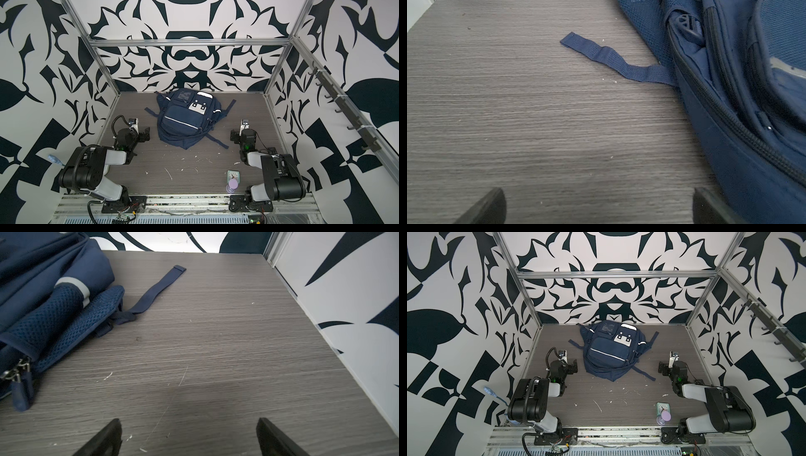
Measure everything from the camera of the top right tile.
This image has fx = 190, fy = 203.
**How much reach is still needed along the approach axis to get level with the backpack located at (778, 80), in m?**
0.065

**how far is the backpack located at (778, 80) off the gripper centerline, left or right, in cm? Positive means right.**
+13.1

